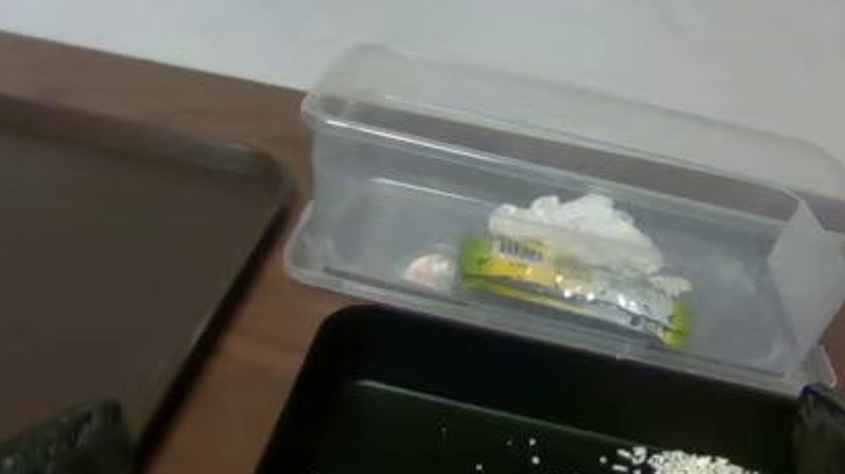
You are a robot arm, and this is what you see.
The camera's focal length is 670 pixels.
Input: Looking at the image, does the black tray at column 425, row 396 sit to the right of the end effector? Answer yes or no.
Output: no
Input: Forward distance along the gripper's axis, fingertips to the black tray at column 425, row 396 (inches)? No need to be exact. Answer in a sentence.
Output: The axial distance from the jaws to the black tray at column 425, row 396 is 7 inches.
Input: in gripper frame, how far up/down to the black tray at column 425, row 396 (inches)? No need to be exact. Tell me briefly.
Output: Shift 6 inches down.
